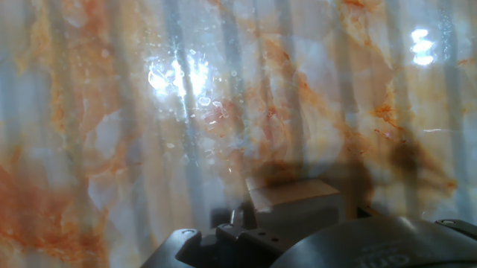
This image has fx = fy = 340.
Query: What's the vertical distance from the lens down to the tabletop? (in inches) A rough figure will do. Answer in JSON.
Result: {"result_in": 11}
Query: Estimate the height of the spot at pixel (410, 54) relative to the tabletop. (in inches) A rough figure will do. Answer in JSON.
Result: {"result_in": 0}
